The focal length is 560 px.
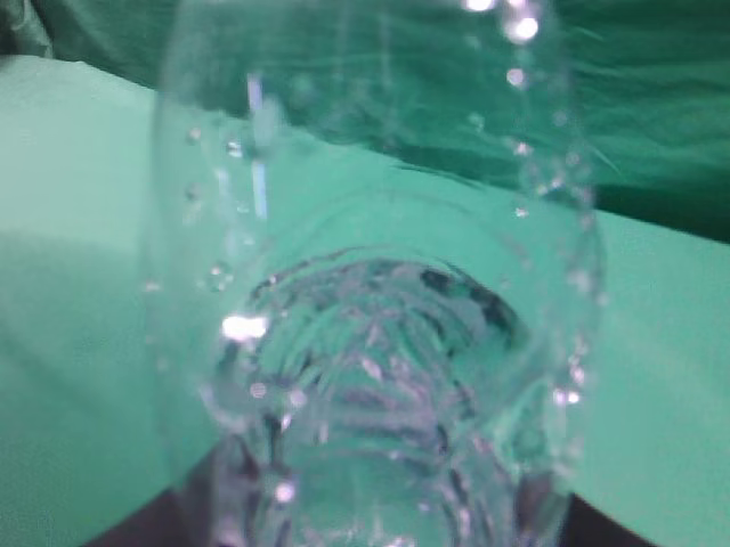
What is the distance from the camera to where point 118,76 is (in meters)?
0.673

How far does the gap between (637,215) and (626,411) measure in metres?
0.210

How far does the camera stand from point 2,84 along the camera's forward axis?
636 mm

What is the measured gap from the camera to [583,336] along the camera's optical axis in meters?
0.310

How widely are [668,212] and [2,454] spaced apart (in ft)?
1.436

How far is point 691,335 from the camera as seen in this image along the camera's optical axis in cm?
31.3

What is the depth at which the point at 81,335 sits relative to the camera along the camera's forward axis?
31.2 cm

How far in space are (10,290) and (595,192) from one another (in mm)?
413

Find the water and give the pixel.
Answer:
(376, 399)

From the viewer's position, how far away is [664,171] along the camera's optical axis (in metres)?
0.410

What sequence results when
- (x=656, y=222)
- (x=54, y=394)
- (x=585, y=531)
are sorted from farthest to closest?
(x=656, y=222), (x=54, y=394), (x=585, y=531)

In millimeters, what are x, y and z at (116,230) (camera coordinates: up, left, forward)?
(16, 178, 399)

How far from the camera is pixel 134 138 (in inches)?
20.78

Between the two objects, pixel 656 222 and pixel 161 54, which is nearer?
pixel 656 222

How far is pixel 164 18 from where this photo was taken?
23.44 inches

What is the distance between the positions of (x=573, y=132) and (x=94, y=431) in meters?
0.375

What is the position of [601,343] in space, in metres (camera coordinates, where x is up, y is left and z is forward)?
(-0.049, -0.128, 0.308)

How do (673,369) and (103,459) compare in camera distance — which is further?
(673,369)
